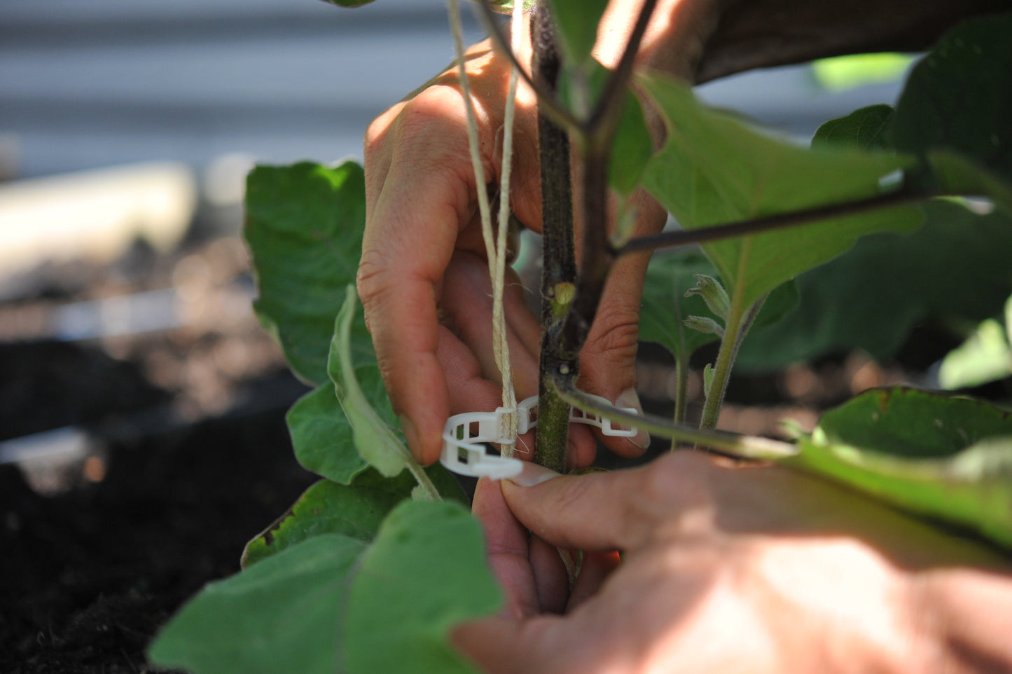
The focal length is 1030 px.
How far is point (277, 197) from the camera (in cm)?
37.7
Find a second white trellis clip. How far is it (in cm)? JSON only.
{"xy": [496, 430], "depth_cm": 29.6}
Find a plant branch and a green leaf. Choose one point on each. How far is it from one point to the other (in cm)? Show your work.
Plant branch: pixel (772, 223), depth: about 21.9 cm
Green leaf: pixel (760, 186), depth: about 23.1 cm
Offset across the image: about 1.0 cm
Depth offset = 23.1 - 21.9 = 1.2 cm
Distance = sqrt(offset across the image^2 + depth offset^2) = sqrt(1.0^2 + 1.2^2) = 1.6 cm
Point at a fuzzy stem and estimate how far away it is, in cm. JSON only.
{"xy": [682, 431], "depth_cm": 22.9}
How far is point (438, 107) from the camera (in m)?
0.33
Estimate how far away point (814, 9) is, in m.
0.44
